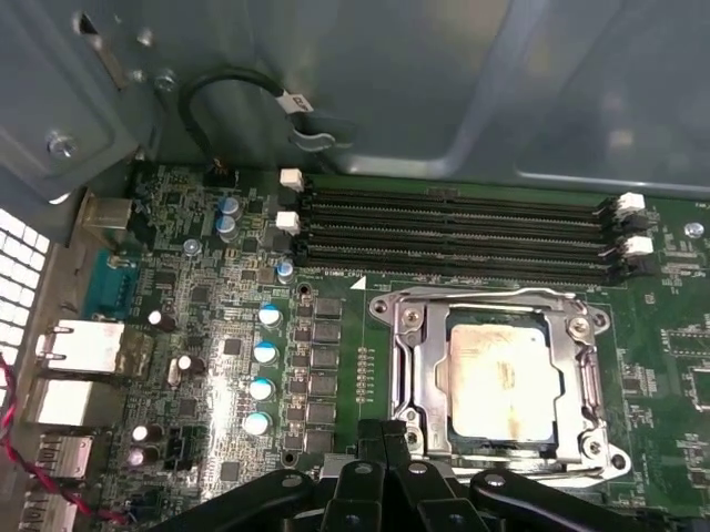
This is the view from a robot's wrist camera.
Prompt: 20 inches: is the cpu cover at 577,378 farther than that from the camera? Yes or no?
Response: No.

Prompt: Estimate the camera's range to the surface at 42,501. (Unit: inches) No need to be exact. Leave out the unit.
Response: 6

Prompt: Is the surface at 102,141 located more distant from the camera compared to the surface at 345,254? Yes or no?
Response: No.

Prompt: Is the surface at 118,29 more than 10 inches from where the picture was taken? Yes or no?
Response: No.

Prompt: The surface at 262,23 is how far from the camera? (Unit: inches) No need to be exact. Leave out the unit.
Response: 5

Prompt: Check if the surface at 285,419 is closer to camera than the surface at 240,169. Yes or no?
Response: Yes.

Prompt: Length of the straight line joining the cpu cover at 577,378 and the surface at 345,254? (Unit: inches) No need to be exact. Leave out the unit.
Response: 4

